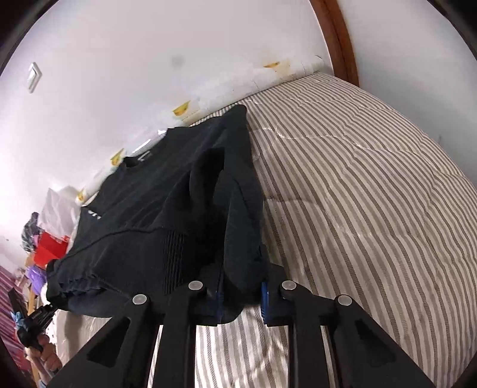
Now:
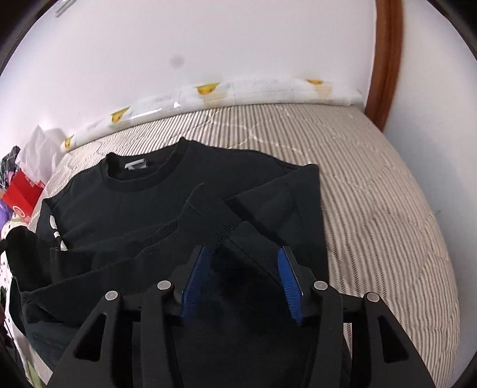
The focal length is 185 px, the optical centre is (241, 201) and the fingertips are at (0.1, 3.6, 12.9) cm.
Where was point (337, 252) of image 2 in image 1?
[318, 201]
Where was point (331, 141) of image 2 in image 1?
[299, 108]
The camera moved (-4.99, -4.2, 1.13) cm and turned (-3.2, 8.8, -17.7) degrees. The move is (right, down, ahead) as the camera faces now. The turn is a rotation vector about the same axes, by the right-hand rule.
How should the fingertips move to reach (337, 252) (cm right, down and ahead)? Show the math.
In image 1: (318, 201)
Lens distortion: too large to triangulate
Estimated depth: about 16.7 cm
Right of the camera: about 9.8 cm
Down from the camera: about 5.2 cm
Offset = (right, down, depth) - fingertips = (9.8, 5.2, 16.7) - (0.1, 3.6, 12.9) = (9.7, 1.6, 3.8) cm
Between the fingers? no
